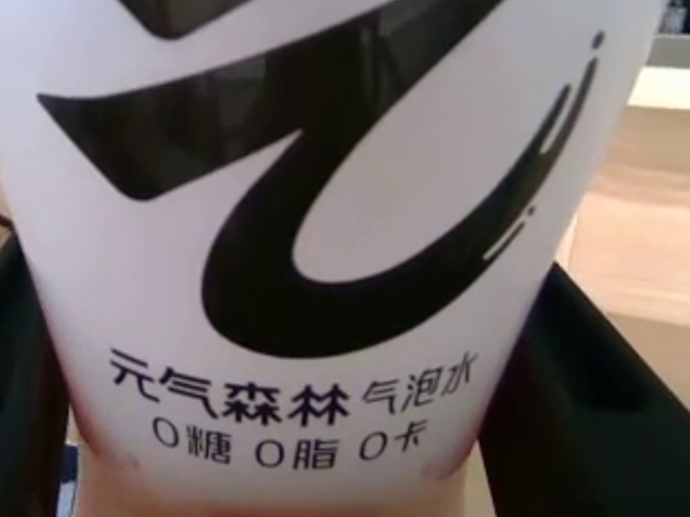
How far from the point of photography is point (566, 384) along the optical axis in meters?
0.090

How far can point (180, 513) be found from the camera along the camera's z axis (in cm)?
8.9

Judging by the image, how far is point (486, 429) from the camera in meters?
0.105

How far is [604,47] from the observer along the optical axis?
0.204ft

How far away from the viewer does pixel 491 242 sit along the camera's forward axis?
0.231ft

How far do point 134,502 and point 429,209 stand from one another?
0.185 feet

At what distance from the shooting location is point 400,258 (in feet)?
0.220

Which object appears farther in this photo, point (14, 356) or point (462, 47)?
point (14, 356)

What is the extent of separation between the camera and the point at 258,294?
6.6cm

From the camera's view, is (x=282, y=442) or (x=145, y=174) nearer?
(x=145, y=174)

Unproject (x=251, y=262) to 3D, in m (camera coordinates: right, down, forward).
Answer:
(-0.008, 0.000, 0.064)

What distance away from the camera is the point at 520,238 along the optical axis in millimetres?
73

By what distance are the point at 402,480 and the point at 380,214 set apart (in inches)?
1.58

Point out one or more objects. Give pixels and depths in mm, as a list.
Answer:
- bottle (313, 156): 58 mm

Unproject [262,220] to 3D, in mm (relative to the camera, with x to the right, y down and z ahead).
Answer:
(-7, -3, 61)

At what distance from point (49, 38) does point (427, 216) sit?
0.035m
